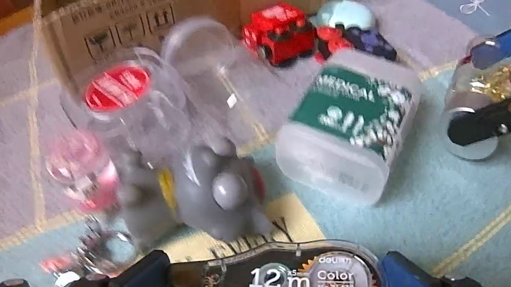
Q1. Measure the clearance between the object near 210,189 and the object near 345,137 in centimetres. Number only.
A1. 1.7

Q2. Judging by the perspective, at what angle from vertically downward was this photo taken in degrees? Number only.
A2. 42

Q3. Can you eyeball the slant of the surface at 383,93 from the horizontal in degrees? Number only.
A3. 4

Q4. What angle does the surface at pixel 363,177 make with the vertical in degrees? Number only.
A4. 2

